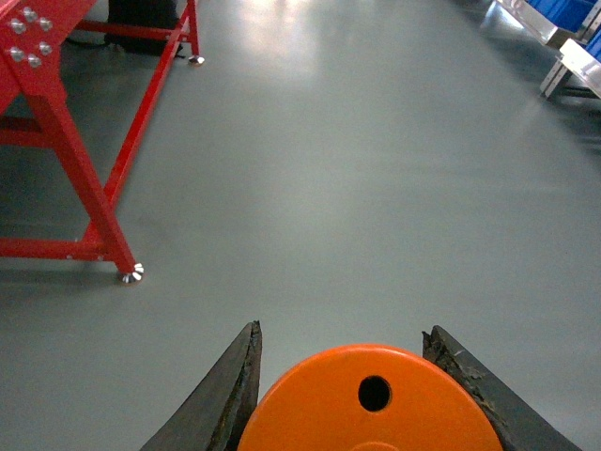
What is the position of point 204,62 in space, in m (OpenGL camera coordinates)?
(-0.563, 0.959, -2.083)

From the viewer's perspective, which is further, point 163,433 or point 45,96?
point 45,96

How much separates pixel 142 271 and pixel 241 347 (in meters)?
1.195

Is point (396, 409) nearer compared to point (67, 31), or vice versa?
point (396, 409)

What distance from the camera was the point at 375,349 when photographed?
0.068 metres

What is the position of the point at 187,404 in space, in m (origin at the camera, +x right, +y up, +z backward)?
(-0.023, -0.033, -0.074)

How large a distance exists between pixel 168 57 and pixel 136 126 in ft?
1.854

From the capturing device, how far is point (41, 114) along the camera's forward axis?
0.653 m

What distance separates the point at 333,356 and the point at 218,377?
2.1 cm

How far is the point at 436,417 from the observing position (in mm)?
64

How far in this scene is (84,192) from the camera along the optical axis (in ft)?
2.753

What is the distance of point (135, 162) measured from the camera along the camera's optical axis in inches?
58.59

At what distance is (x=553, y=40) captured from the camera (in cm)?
219.3

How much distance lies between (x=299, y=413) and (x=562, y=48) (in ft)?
8.865

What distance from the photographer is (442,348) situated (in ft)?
0.255

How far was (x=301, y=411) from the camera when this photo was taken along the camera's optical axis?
6.6cm

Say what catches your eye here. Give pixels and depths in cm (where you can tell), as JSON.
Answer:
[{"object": "orange cap", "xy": [367, 404], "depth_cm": 6.9}, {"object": "floor", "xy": [357, 160]}]

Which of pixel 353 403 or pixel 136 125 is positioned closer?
pixel 353 403
